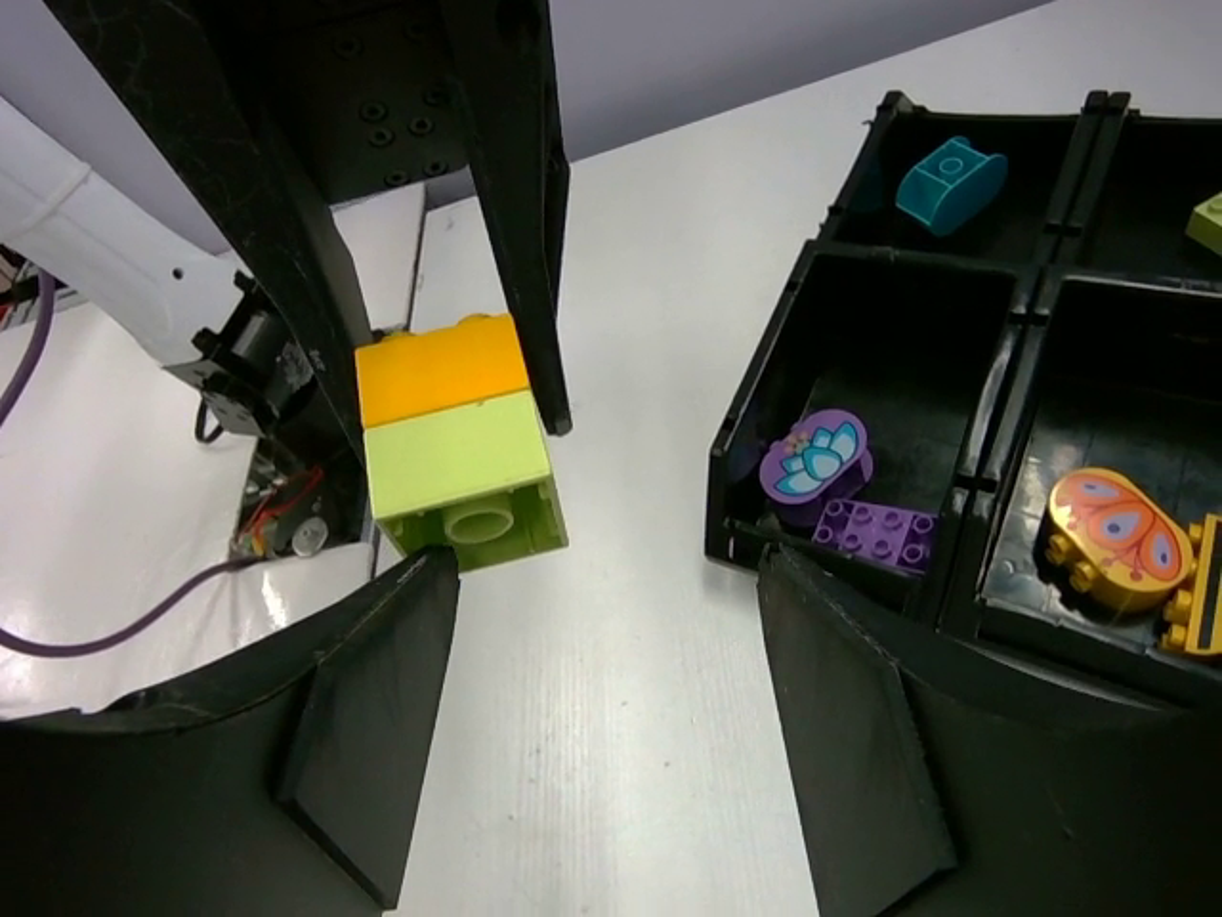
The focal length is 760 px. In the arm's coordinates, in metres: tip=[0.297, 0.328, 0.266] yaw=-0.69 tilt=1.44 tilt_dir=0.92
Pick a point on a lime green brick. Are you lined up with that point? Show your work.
Lime green brick: at (461, 476)
Going straight down, the gripper lands at: (604, 560)
Error right in the picture ≈ -0.015 m
Error up in the picture ≈ 0.003 m
Picture right, in the arm's axes = (cos(yaw), sin(yaw)) = (cos(-0.69), sin(-0.69)) = (0.771, -0.637)
Picture up, in the arm's axes = (-sin(yaw), cos(yaw)) = (0.637, 0.771)
Move = error right * picture right + error up * picture up = -0.015 * (0.771, -0.637) + 0.003 * (0.637, 0.771) = (-0.010, 0.012) m
New position = tip + move = (0.297, 0.328) + (-0.010, 0.012) = (0.287, 0.340) m
Length of the move = sqrt((-0.010)^2 + 0.012^2) = 0.016 m
Lined up (within 0.02 m)? 0.016 < 0.02, so yes
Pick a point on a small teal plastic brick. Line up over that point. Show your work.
Small teal plastic brick: at (957, 180)
Going straight down, the gripper lands at: (604, 560)
Error right in the picture ≈ 0.156 m
Error up in the picture ≈ 0.329 m
Picture right, in the arm's axes = (cos(yaw), sin(yaw)) = (cos(-0.69), sin(-0.69)) = (0.771, -0.637)
Picture up, in the arm's axes = (-sin(yaw), cos(yaw)) = (0.637, 0.771)
Move = error right * picture right + error up * picture up = 0.156 * (0.771, -0.637) + 0.329 * (0.637, 0.771) = (0.330, 0.154) m
New position = tip + move = (0.297, 0.328) + (0.330, 0.154) = (0.627, 0.482) m
Length of the move = sqrt(0.330^2 + 0.154^2) = 0.364 m
Lined up before moving (within 0.02 m)? 0.364 >= 0.02, so no
